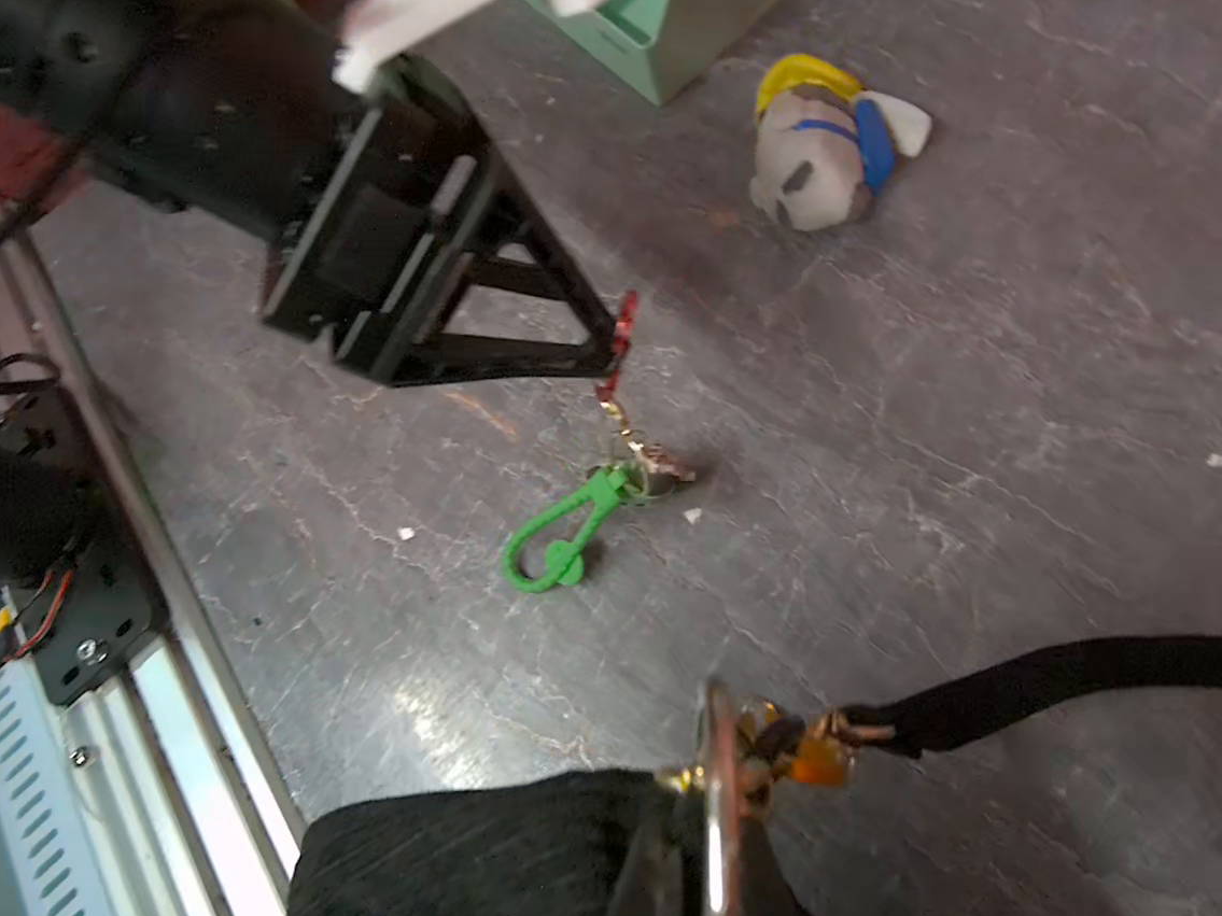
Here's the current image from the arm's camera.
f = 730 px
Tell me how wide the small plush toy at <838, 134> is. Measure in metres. 0.074 m
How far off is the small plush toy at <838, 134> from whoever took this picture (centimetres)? 36.7 cm
